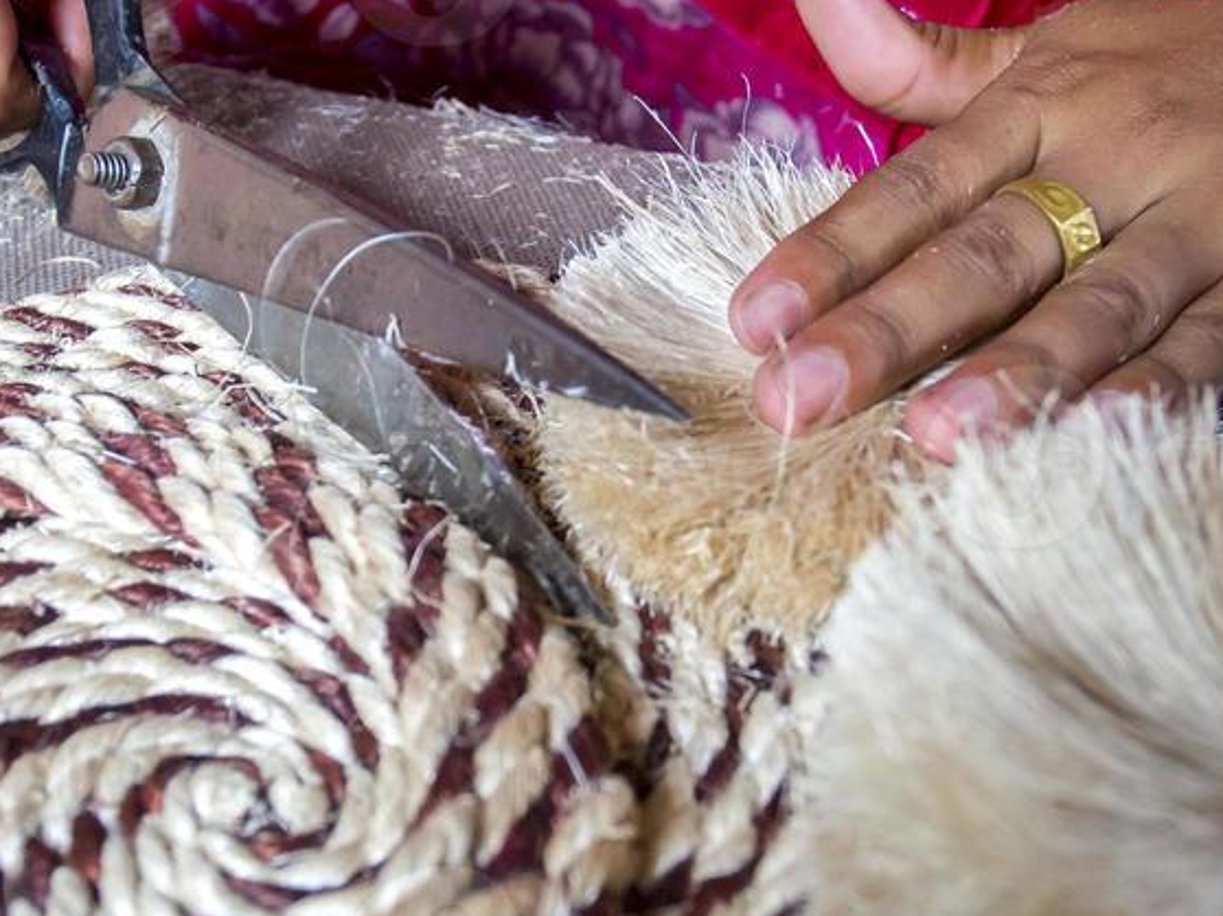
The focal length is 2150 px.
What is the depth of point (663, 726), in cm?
36.7
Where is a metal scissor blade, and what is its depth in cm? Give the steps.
Pixel: (327, 255)
Edge pixels: (88, 139), (680, 417)
Size in the image = sqrt((680 - 88)**2 + (417 - 139)**2) = 654 px
Physical size ~ 11.8 cm
Distance from the camera = focal length * physical size / size in the image = 2150 * 11.8 / 654 = 38.8 cm
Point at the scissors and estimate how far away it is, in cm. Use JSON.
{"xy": [281, 229], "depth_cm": 39.1}
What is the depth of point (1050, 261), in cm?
41.9
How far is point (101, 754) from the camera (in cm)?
35.8
